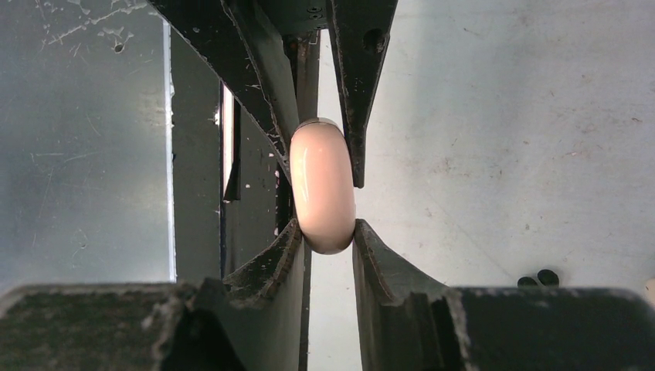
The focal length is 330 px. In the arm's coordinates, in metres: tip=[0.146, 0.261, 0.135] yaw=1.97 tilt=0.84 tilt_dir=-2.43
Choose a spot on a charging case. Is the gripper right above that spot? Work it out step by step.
Charging case: pixel (323, 186)
Where the gripper would land: (383, 193)
Offset right in the picture ≈ 0.009 m, after correcting for the viewing angle (in raw pixels, the point is left of the landing spot)
Offset up in the picture ≈ 0.021 m
Picture right, in the arm's axes = (cos(yaw), sin(yaw)) = (cos(1.97), sin(1.97)) = (-0.389, 0.921)
Picture up, in the arm's axes = (-sin(yaw), cos(yaw)) = (-0.921, -0.389)
Move = offset right × picture right + offset up × picture up = 0.009 × (-0.389, 0.921) + 0.021 × (-0.921, -0.389) = (-0.023, 0.000) m
Target = tip + move = (0.146, 0.261) + (-0.023, 0.000) = (0.123, 0.261) m
Distance to move = √((-0.023)² + 0.000²) = 0.023 m
Lined up (within 0.02 m)? 0.023 ≥ 0.02, so no
